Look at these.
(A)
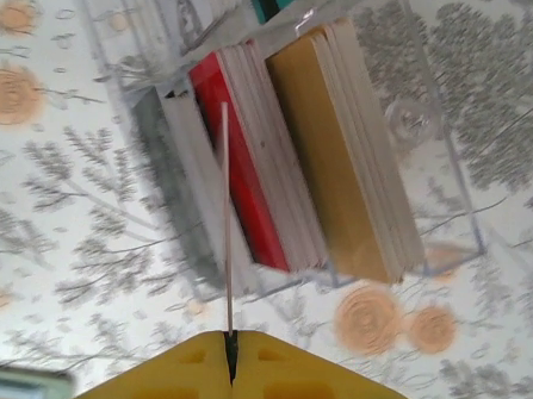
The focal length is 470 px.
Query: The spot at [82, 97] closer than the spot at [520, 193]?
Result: yes
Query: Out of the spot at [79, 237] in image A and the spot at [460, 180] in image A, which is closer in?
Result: spot at [79, 237] in image A
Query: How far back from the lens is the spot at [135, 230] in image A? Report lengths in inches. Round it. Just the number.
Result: 9
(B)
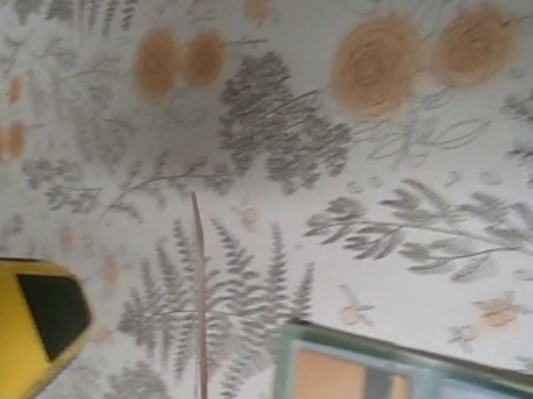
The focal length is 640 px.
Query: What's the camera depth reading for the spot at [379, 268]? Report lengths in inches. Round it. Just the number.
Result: 11
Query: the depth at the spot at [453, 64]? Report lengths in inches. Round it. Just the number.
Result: 10
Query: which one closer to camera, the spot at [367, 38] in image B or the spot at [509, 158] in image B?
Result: spot at [509, 158] in image B
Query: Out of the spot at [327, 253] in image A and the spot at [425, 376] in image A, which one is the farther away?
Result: spot at [425, 376] in image A
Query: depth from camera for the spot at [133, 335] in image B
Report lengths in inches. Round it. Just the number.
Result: 15
